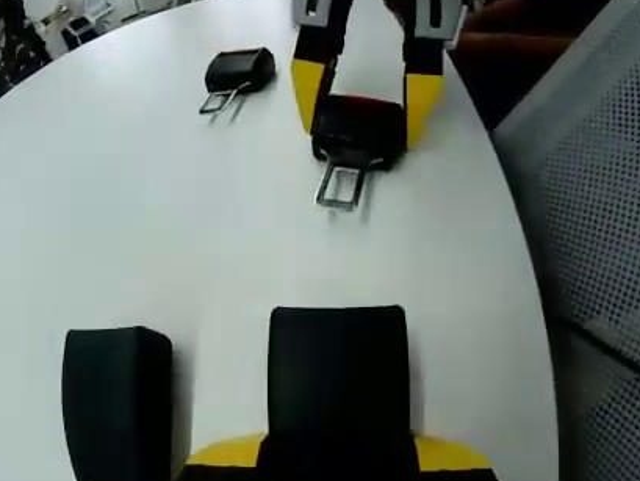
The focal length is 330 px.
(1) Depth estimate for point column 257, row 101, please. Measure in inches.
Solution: I'd say 9.5in.
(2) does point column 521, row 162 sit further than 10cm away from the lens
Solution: yes
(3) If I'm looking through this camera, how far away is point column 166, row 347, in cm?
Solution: 13.0cm, roughly.
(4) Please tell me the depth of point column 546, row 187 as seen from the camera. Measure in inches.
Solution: Maybe 6.7in.
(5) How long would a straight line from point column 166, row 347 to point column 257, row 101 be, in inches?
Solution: The distance is about 7.5in.
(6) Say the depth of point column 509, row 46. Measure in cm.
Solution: Its depth is about 52.7cm.
